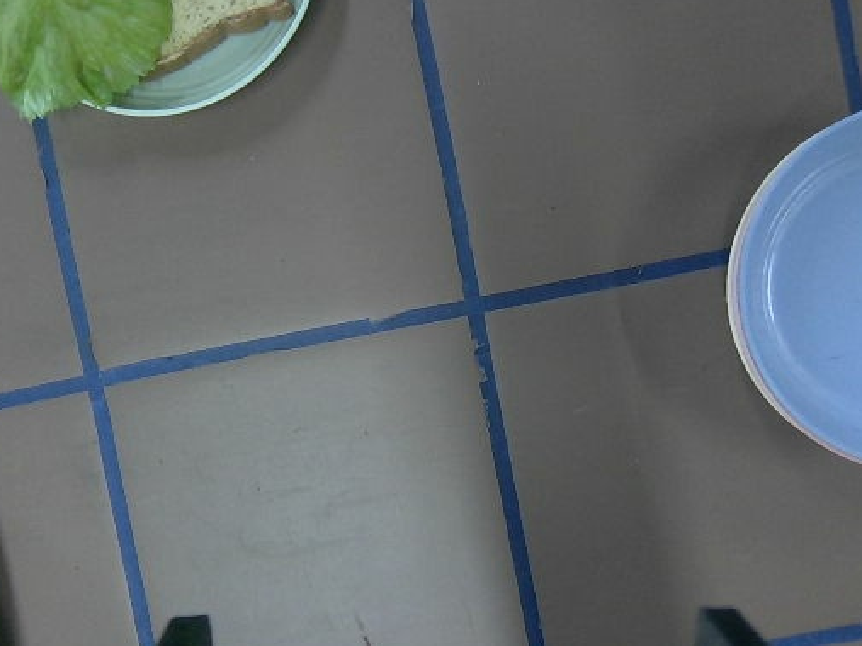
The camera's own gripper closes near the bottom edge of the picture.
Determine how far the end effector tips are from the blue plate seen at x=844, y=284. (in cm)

40.5

